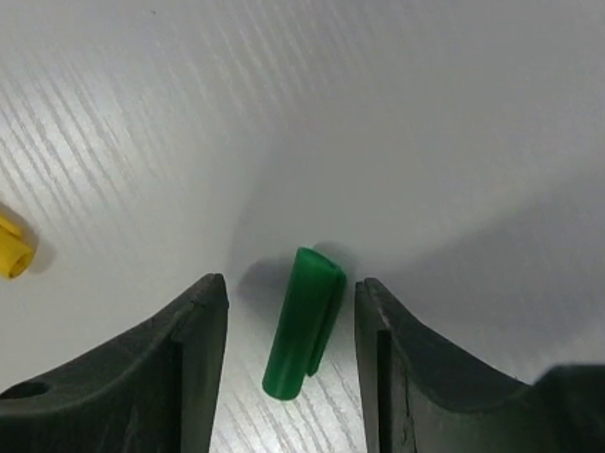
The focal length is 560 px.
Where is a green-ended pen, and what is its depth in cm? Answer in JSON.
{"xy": [312, 302], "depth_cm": 14.6}
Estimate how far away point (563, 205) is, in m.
0.138
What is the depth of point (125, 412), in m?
0.061
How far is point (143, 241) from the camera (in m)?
0.160
